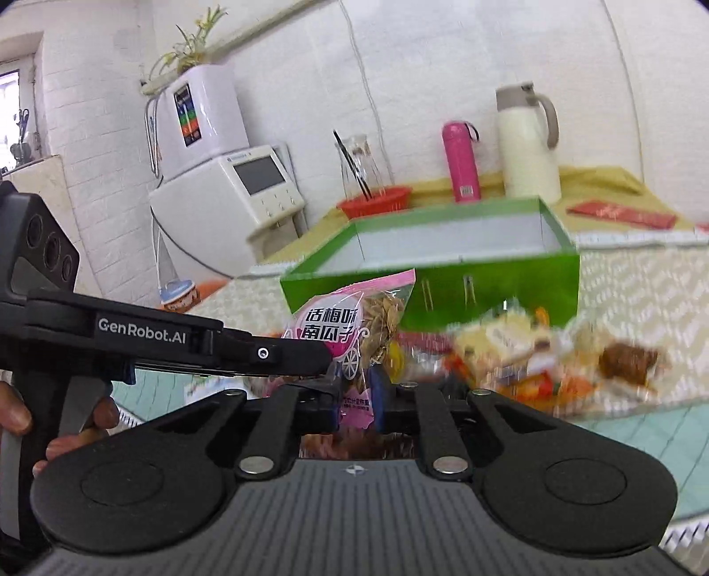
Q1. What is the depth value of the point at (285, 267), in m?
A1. 0.624

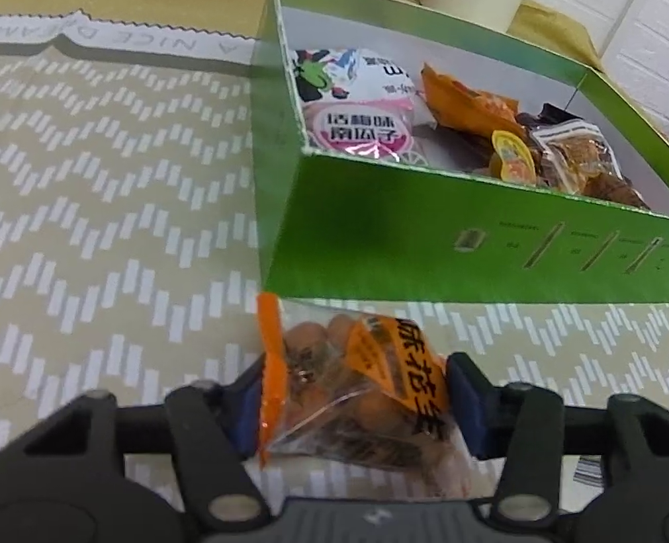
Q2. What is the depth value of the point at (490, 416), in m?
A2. 0.101

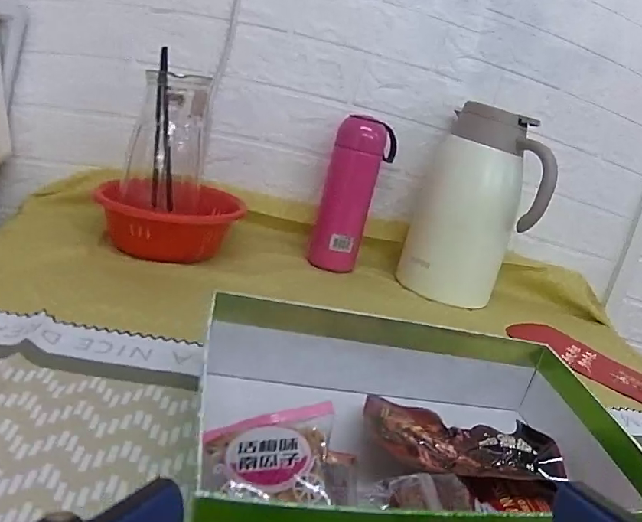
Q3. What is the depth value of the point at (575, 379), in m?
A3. 0.404

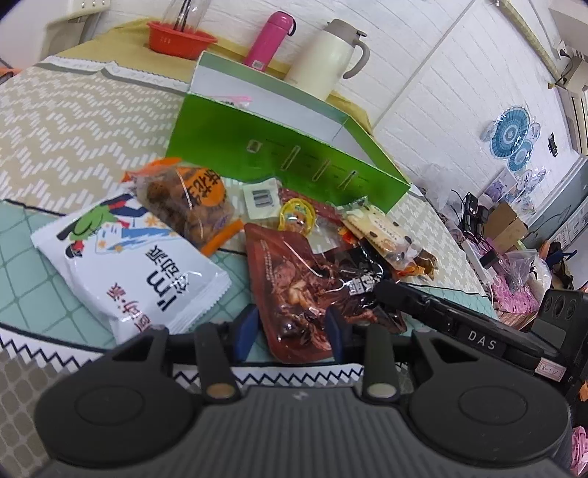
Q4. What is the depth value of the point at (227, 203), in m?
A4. 0.185

